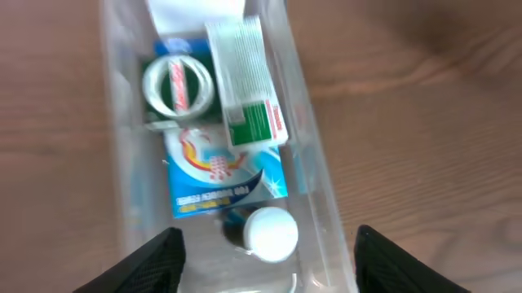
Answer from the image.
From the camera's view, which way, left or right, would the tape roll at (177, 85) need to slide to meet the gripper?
right
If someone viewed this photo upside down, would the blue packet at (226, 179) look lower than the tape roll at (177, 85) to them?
no
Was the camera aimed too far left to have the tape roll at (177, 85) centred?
no
